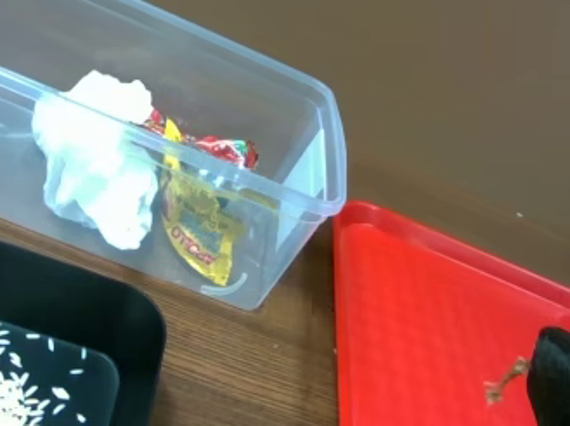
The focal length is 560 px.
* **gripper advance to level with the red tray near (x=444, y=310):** 26.6 cm.
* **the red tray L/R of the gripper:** Right.
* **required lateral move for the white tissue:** Left.
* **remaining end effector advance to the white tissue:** 19.5 cm.
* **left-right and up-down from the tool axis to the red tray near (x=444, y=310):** 14.1 cm right and 22.4 cm down.
